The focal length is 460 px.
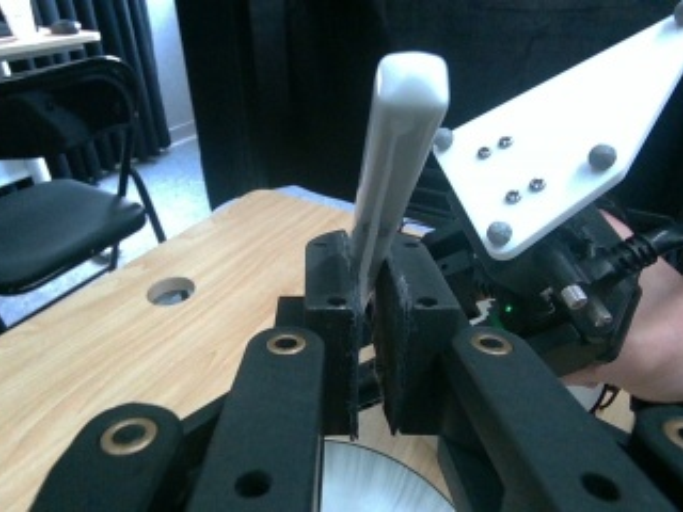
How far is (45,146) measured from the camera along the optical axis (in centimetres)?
83.3

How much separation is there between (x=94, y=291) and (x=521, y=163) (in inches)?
18.10

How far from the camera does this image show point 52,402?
1.172 ft

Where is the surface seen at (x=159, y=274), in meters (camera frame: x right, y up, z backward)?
(-0.203, -0.020, -0.505)

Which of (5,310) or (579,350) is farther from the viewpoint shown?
(5,310)

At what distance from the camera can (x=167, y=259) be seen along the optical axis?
0.530 m

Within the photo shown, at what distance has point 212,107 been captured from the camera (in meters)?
1.413

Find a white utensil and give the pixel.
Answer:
[395,158]

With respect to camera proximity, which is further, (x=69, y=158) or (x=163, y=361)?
(x=69, y=158)

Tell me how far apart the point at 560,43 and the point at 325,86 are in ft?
2.228

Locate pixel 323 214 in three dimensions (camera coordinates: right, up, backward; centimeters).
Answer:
(-2.5, 5.6, -62.2)

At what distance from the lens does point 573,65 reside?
43.40 inches

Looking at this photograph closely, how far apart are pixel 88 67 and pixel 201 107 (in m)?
0.606

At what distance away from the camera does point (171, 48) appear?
2405mm

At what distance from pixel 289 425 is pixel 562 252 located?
13.3 centimetres

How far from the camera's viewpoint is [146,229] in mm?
1824

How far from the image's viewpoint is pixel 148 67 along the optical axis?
2260 millimetres

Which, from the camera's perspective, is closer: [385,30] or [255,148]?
[385,30]
